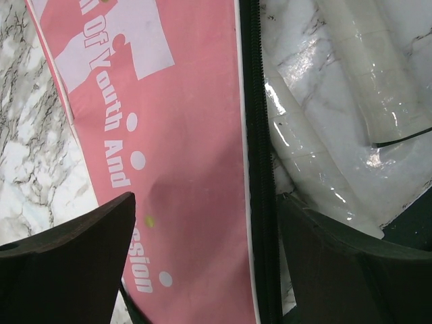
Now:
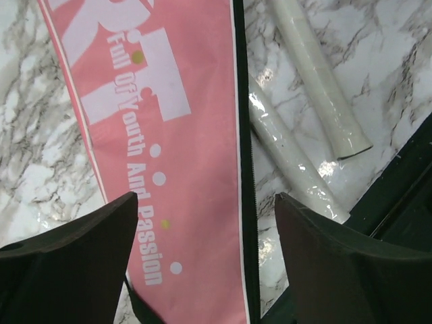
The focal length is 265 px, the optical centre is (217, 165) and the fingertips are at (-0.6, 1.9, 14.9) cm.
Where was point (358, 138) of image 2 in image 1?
[412, 111]
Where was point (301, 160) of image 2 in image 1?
[311, 146]
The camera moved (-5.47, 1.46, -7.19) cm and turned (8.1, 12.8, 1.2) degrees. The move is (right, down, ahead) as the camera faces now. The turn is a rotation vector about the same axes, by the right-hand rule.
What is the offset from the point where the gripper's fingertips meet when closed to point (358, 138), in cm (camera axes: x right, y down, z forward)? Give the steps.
In image 1: (412, 111)
Lens distortion: small
Corrected for the turn = (412, 111) rotated by (-8.1, -12.8, -1.2) degrees = (329, 150)
Shift in x = 329 - 358 = -29 px
Pixels from centre = 329 - 217 = 112 px
Depth = (focal length * move right - pixels from centre * move ahead) / shift = (265 * (-5.47) - 112 * (-7.19)) / (-29) = (-1449.55 - (-805.28)) / (-29) = -644.27 / (-29) = 22.2 cm
Right of the camera = (x - centre x) * depth / focal length = (358 - 217) * 22.2 / 265 = 11.8 cm
Down from the camera = (y - centre y) * depth / focal length = (138 - 165) * 22.2 / 265 = -2.3 cm
From the fingertips = (right, down, depth) - fingertips = (11.8, -2.3, 22.2) - (-0.6, 1.9, 14.9) = (12.4, -4.2, 7.3) cm
Would closing now pinch that exact spot? no
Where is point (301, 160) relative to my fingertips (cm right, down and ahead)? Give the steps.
In image 1: (311, 146)
Lens distortion: small
Corrected for the turn = (311, 146) rotated by (-8.1, -12.8, -1.2) degrees = (248, 182)
Shift in x = 248 - 301 = -53 px
Pixels from centre = 248 - 217 = 31 px
Depth = (focal length * move right - pixels from centre * move ahead) / shift = (265 * (-5.47) - 31 * (-7.19)) / (-53) = (-1449.55 - (-222.89)) / (-53) = -1226.66 / (-53) = 23.1 cm
Right of the camera = (x - centre x) * depth / focal length = (301 - 217) * 23.1 / 265 = 7.3 cm
Down from the camera = (y - centre y) * depth / focal length = (160 - 165) * 23.1 / 265 = -0.4 cm
From the fingertips = (right, down, depth) - fingertips = (7.3, -0.4, 23.1) - (-0.6, 1.9, 14.9) = (7.9, -2.3, 8.2) cm
Would closing now pinch that exact spot? no
